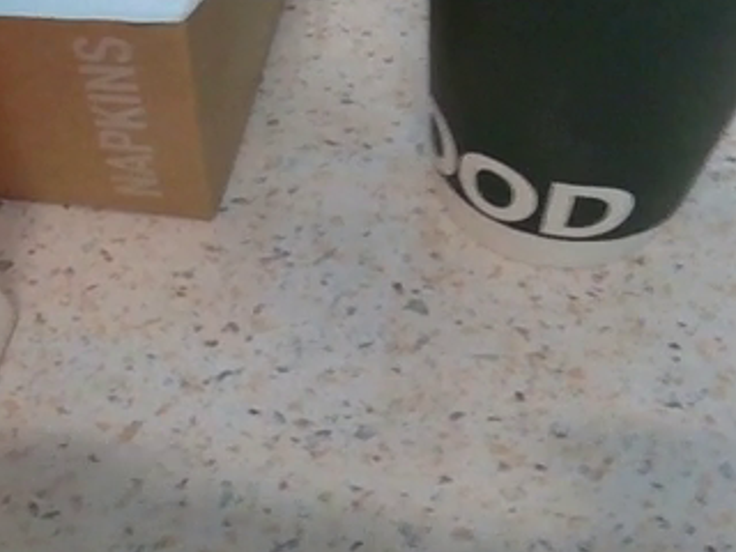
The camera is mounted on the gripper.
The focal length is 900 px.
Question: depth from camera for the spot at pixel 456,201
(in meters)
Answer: 0.213 meters

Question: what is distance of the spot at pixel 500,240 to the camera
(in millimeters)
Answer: 214 millimeters

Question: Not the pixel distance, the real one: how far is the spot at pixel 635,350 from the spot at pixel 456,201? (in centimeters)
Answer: 5.3 centimeters

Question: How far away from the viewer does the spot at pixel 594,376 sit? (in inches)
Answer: 7.9 inches

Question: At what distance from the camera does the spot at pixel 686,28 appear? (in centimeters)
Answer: 15.2 centimeters

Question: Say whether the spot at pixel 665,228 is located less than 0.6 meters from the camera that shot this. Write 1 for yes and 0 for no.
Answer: 1

